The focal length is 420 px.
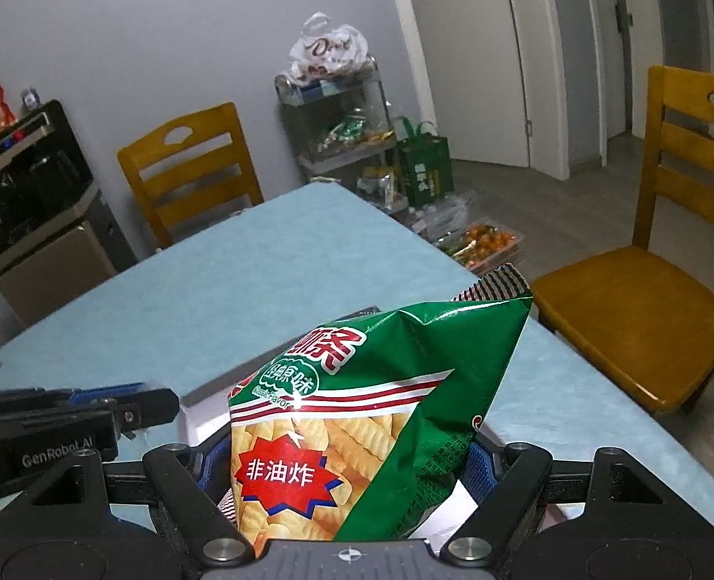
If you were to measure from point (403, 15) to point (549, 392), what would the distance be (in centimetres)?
164.8

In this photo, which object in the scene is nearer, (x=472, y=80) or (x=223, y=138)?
(x=223, y=138)

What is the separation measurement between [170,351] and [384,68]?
1476mm

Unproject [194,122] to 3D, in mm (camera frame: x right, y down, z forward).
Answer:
(-526, -558, 1206)

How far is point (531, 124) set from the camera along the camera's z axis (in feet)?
7.095

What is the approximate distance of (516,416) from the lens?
10.34 inches

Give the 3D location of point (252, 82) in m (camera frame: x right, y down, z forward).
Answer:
(-0.369, -0.759, 1.331)

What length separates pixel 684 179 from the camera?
2.258 feet

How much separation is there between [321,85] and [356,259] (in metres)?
0.980

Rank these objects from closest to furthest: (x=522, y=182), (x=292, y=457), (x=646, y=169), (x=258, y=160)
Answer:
1. (x=292, y=457)
2. (x=646, y=169)
3. (x=258, y=160)
4. (x=522, y=182)

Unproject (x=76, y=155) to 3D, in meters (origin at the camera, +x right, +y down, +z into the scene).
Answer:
(-0.958, -0.489, 1.132)

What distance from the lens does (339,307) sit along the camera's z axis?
1.349 feet

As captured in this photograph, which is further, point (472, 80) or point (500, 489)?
point (472, 80)

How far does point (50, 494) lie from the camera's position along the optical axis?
5.9 cm

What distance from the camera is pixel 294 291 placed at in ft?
1.485

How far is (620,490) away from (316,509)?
7.3 centimetres

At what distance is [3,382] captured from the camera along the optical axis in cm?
47.6

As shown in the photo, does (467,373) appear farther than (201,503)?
Yes

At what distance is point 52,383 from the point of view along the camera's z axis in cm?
43.5

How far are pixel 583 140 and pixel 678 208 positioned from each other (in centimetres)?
70.3

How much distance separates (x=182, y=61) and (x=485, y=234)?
1345 mm

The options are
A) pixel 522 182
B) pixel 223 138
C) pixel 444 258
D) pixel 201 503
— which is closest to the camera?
pixel 201 503

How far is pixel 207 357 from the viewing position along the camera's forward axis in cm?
39.8
